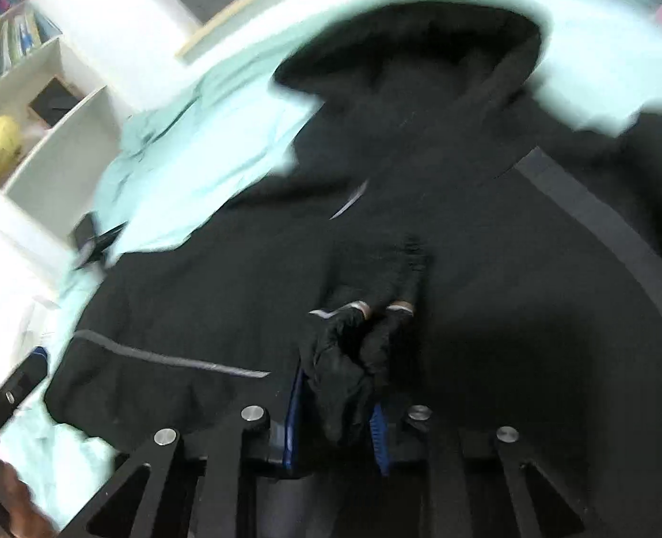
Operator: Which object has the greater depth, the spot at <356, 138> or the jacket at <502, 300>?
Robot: the spot at <356, 138>
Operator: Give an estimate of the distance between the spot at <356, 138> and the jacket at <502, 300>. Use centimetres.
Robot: approximately 13.0 cm
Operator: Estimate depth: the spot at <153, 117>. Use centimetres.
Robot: approximately 75.6 cm
